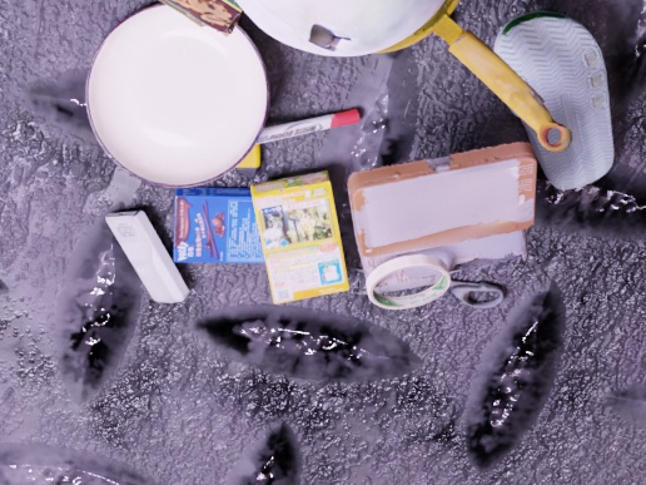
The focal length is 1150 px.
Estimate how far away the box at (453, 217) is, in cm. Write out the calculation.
Edge pixels: (352, 224), (535, 197)
Real size: about 19.0 cm
Size in pixels = sqrt((535 - 352)^2 + (224 - 197)^2) = 185 px
Depth = focal length * real size / size in pixels = 1150 * 19.0 / 185 = 118.1 cm
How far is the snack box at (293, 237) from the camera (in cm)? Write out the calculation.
Edge pixels: (287, 176), (312, 298)
Real size: about 13.6 cm
Size in pixels = sqrt((312 - 287)^2 + (298 - 176)^2) = 125 px
Depth = focal length * real size / size in pixels = 1150 * 13.6 / 125 = 125.1 cm
